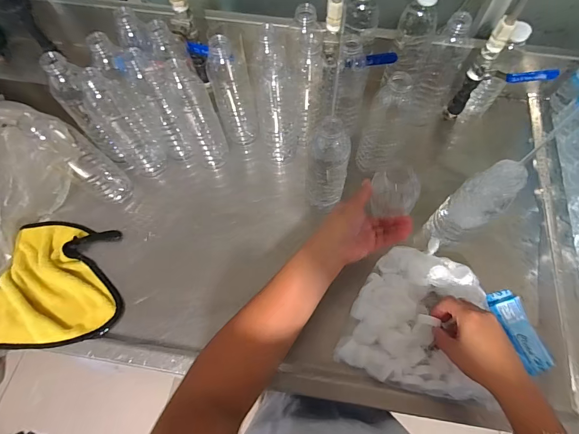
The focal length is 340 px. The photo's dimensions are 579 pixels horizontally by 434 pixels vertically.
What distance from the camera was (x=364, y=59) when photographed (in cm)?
49.1

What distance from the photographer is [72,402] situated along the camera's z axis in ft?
4.600

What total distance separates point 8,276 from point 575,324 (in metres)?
0.883

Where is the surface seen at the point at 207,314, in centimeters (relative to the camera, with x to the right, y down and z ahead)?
(-12.6, 15.3, 53.4)

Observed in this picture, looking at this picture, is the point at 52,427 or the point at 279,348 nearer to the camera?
the point at 279,348

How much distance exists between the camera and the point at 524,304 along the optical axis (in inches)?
19.91

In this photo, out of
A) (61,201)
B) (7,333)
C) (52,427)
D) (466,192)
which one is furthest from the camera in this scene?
(52,427)

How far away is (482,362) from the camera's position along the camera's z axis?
37.8 centimetres

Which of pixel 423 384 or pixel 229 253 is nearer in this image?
pixel 423 384

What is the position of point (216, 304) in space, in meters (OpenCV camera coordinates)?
(-0.114, 0.139, 0.539)

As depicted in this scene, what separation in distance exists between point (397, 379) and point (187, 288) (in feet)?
1.132

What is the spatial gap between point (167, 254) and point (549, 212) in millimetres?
660

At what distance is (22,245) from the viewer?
57.5 centimetres

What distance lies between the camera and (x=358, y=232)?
0.417 metres

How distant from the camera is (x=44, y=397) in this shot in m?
1.372

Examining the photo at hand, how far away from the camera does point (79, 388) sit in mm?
1415

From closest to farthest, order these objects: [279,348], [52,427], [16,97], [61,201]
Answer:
1. [279,348]
2. [61,201]
3. [16,97]
4. [52,427]

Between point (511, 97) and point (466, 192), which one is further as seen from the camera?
point (511, 97)

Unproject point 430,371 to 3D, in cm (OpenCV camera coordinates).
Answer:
(19.5, 21.3, 45.6)

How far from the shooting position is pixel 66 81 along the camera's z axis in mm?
487

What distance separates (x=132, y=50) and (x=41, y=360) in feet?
4.661

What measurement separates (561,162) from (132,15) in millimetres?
760

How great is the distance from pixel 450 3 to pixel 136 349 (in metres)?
0.898
